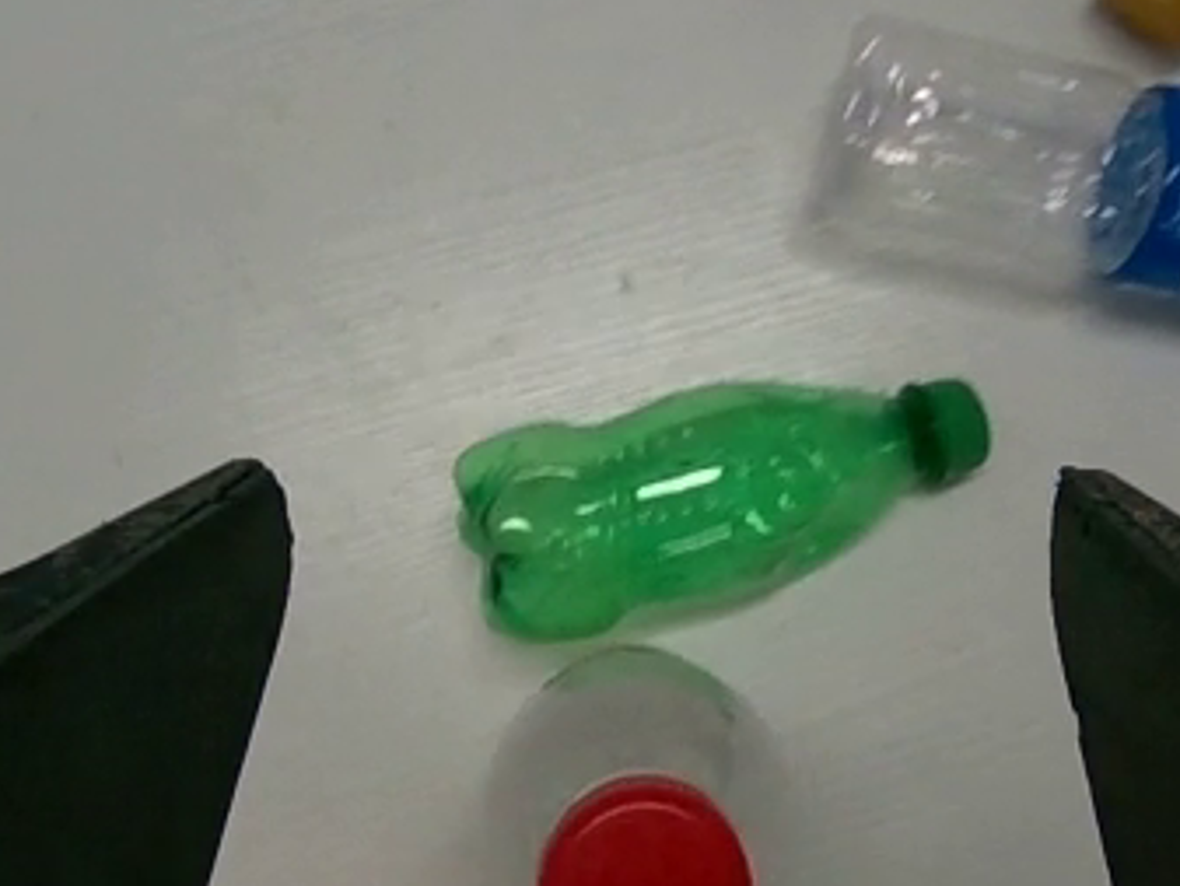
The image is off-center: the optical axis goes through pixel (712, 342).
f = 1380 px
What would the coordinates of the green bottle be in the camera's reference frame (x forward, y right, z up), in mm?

379, -5, -44

